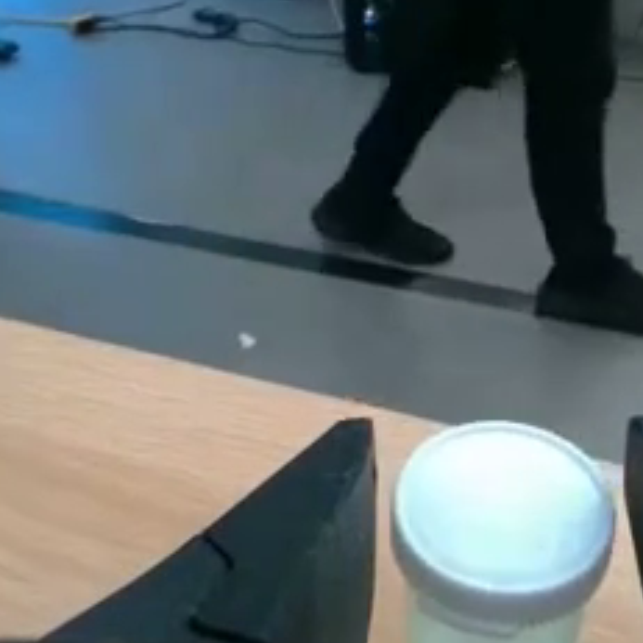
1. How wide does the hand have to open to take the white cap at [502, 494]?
0.025 metres
